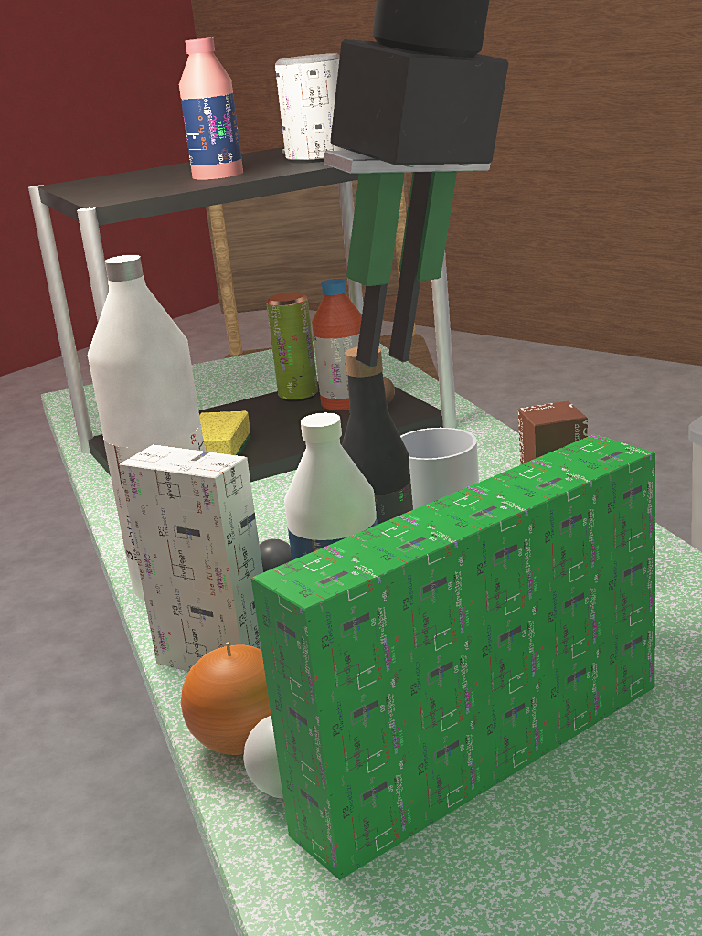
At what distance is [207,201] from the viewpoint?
1201 millimetres

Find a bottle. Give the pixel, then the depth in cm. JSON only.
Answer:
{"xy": [209, 113], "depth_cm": 123.3}

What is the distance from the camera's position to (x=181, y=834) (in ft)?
5.87

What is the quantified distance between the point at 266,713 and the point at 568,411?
0.32m

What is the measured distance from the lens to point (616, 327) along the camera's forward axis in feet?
12.21

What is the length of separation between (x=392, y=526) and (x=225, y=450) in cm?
61.5

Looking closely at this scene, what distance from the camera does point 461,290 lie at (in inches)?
161.40

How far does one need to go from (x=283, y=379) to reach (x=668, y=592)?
2.148 feet

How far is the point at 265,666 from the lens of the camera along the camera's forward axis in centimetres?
70.9

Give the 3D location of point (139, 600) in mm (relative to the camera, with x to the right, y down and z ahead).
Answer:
(-197, 123, 1085)

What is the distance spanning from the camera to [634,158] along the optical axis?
11.407 feet

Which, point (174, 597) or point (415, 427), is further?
point (415, 427)

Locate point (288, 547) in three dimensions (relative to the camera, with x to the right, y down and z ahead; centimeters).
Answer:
(-5.8, 7.3, 107.5)

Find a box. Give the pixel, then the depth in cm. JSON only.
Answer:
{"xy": [194, 549], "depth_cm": 90.1}

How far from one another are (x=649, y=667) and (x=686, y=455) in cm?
217.9

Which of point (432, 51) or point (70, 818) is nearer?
point (432, 51)

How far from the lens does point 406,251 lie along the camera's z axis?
563 mm

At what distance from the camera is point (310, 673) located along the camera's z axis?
2.175 feet
